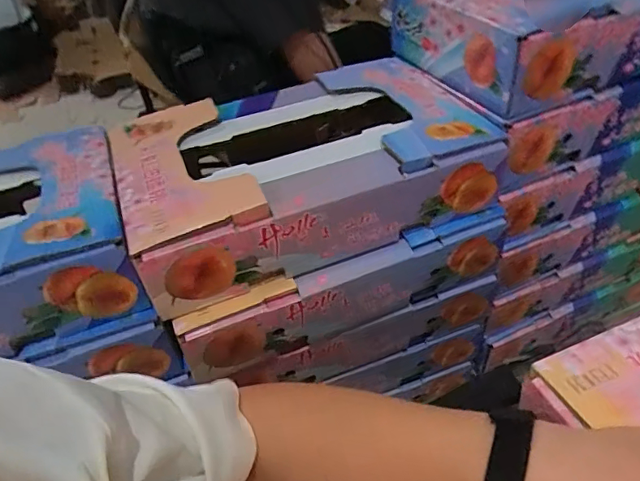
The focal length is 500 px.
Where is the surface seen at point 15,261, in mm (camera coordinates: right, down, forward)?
(-286, 19, 468)

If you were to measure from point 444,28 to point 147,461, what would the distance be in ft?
1.93

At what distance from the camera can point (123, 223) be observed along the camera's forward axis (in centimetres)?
49.8

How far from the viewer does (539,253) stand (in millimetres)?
741

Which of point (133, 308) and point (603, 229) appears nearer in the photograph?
point (133, 308)

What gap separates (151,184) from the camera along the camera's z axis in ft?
1.78

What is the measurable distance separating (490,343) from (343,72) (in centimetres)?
49.5

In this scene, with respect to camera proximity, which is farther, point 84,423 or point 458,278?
point 458,278

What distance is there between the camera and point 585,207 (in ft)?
2.40

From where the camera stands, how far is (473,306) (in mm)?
704

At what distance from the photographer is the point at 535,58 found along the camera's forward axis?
0.54 m

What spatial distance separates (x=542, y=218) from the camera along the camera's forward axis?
0.70 m

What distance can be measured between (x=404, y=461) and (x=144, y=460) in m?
0.19

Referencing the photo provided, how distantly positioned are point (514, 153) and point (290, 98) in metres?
0.31

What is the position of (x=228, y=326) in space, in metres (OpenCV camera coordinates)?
(-0.096, 0.090, 0.521)

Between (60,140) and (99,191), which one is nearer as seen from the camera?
(99,191)

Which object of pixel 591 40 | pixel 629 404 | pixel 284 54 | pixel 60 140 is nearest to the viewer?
pixel 629 404

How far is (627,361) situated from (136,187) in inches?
19.48

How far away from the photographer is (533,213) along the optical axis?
0.69 metres

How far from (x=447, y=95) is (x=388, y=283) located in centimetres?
26.2

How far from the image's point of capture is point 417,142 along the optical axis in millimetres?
564

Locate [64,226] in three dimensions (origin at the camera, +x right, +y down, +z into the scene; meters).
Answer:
(-0.255, -0.014, 0.496)

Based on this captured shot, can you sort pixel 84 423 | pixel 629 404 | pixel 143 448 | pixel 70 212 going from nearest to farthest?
pixel 84 423
pixel 143 448
pixel 629 404
pixel 70 212
